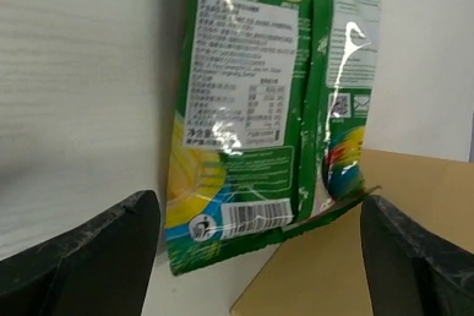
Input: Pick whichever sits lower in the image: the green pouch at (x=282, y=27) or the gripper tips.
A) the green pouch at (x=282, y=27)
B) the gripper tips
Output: B
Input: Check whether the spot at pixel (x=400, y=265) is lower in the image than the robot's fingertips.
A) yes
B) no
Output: A
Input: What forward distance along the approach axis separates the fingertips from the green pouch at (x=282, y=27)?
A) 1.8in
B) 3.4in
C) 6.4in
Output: B
